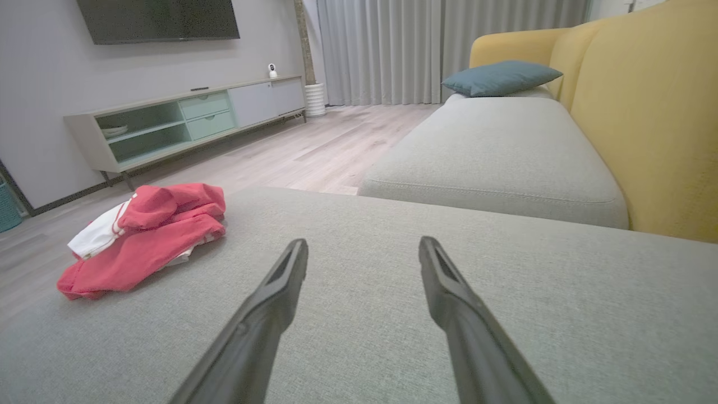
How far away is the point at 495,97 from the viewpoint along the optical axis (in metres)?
1.440

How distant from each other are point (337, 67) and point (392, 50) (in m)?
0.839

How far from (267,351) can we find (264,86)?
9.780 ft

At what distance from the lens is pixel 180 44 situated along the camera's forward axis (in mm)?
2213

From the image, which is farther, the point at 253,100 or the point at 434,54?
the point at 434,54

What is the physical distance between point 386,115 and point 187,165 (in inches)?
82.97

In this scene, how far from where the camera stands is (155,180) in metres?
1.924

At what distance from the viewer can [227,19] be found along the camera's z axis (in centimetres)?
244.4

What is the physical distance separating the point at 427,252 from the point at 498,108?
4.131ft

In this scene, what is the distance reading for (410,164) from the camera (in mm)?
680

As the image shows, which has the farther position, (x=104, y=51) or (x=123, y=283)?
(x=104, y=51)

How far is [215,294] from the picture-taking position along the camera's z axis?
1.024 ft

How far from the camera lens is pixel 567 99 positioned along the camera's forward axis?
1.287m

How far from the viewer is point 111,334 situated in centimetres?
28.9

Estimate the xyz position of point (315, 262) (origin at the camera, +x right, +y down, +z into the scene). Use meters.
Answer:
(-0.053, 0.046, 0.336)

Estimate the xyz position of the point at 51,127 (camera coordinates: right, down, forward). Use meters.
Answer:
(-1.928, -0.611, 1.628)

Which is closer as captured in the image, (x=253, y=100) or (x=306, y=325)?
(x=306, y=325)

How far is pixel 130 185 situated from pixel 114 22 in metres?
1.109

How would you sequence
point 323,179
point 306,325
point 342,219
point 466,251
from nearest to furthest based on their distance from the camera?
point 306,325 → point 466,251 → point 342,219 → point 323,179

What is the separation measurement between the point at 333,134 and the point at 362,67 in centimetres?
177.0

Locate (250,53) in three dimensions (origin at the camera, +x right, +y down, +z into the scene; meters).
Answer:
(-1.120, -1.761, 2.805)

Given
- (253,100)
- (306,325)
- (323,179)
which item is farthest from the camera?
(253,100)

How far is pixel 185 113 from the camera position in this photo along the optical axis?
2004 mm
